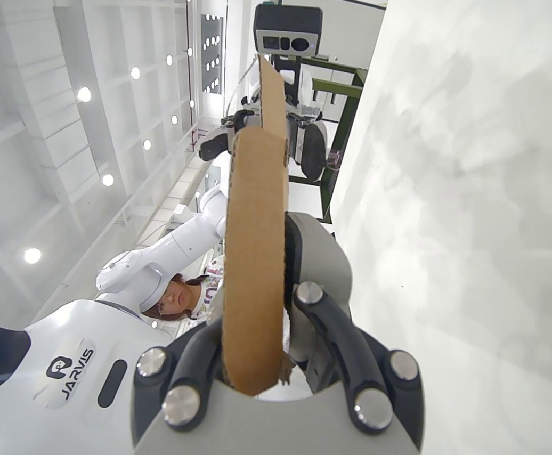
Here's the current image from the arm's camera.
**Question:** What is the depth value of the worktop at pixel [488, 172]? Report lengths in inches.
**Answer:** I'd say 8.0 inches.

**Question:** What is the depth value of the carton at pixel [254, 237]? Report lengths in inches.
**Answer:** I'd say 3.2 inches.

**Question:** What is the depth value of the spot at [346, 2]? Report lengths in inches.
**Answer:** I'd say 46.4 inches.

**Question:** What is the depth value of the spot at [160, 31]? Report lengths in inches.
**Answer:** I'd say 205.2 inches.

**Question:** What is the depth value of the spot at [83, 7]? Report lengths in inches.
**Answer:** I'd say 140.4 inches.

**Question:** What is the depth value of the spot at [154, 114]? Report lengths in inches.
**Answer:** I'd say 225.7 inches.

